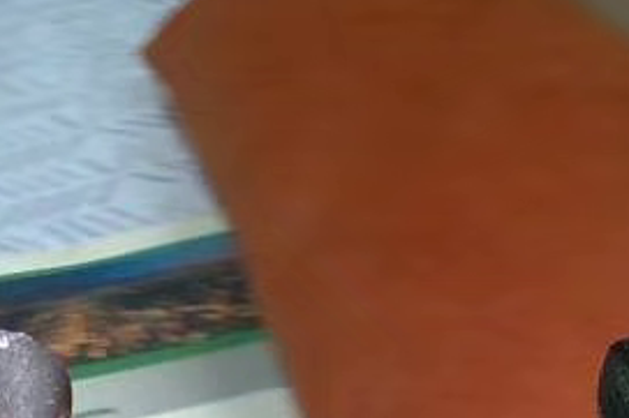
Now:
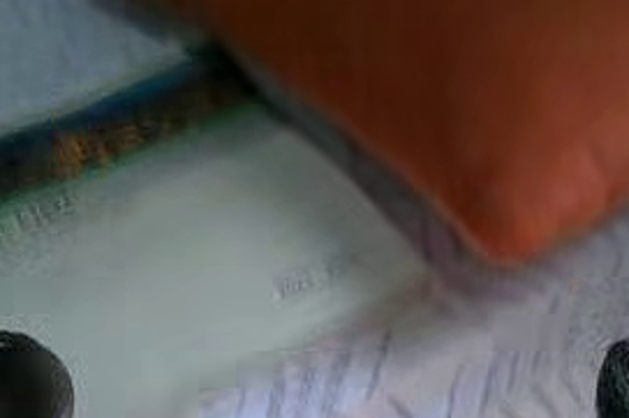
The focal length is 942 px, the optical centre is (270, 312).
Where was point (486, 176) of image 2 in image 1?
out of view
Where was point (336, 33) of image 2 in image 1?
[338, 365]
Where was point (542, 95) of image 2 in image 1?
out of view
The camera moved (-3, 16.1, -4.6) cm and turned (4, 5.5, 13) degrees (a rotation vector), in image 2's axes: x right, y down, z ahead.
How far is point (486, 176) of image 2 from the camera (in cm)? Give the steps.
Same point in image 1: out of view, so can't triangulate
Estimated depth: about 32.3 cm
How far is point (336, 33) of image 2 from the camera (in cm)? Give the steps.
Same point in image 1: (338, 365)
Lens distortion: small
Corrected for the turn = (338, 365) rotated by (-4, -5.5, -13) degrees = (266, 424)
Parallax in y = 424 - 33 = 391 px
Pixels from centre = 424 - 312 = 112 px
Depth = (focal length * move down - pixels from centre * move ahead) / parallax = (942 * 16.1 - 112 * (-4.6)) / 391 = (15166.2 - (-515.2)) / 391 = 15681.4 / 391 = 40.1 cm
